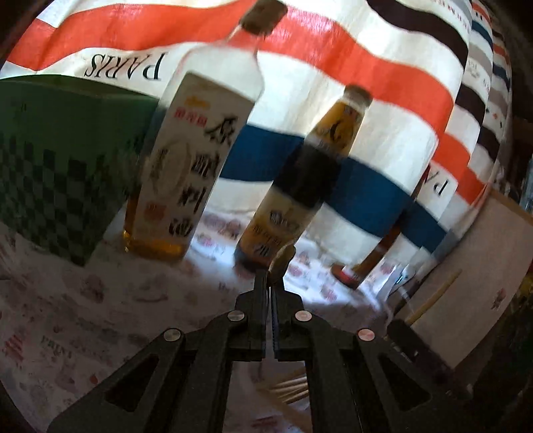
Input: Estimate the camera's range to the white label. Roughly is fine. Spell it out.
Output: Fourteen centimetres.
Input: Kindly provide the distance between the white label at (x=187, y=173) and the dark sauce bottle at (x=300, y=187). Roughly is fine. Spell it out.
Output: Eleven centimetres.
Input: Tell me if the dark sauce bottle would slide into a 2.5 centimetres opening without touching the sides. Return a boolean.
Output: False
